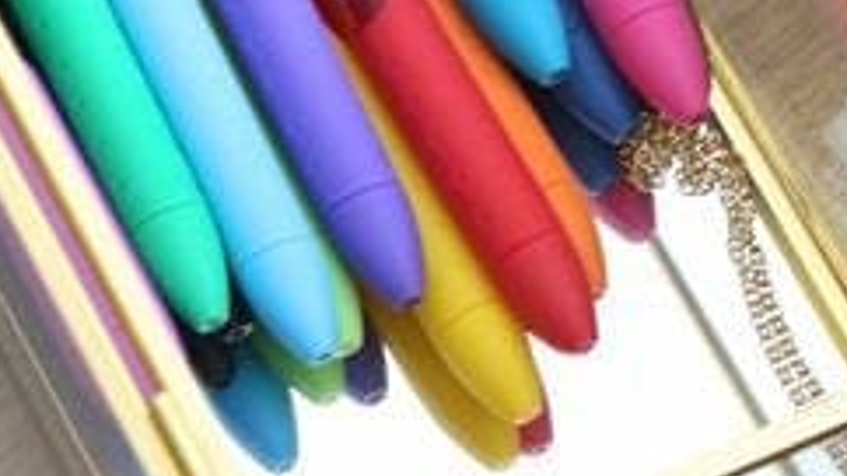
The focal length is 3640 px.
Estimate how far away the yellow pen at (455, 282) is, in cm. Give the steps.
Edges: (347, 58), (519, 449)
Actual size parallel to the image plane ≈ 5.6 cm
Size in the image = √((519 − 347)² + (449 − 58)²) = 427 px
Depth = focal length × actual size ÷ size in the image = 3640 × 5.6 ÷ 427 = 47.7 cm
